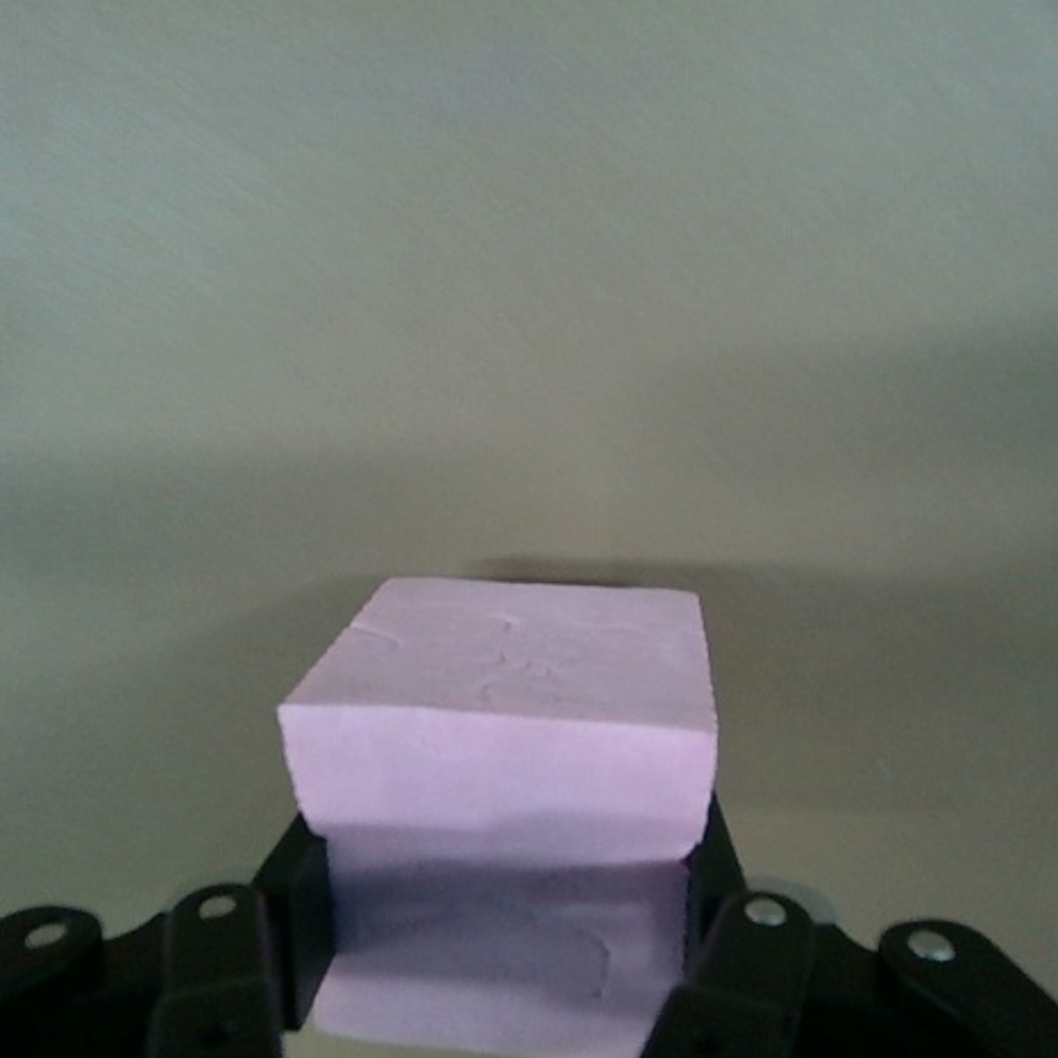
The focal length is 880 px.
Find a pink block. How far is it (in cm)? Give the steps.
Pixel: (500, 745)
Edges: (300, 808), (702, 827)
Apparent size = sqrt((702 - 300)^2 + (827 - 808)^2) = 402 px
Actual size: about 6.0 cm
Distance = focal length * actual size / apparent size = 880 * 6.0 / 402 = 13.1 cm
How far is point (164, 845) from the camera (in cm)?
22.9
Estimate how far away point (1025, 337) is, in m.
0.189
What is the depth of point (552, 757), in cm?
12.5
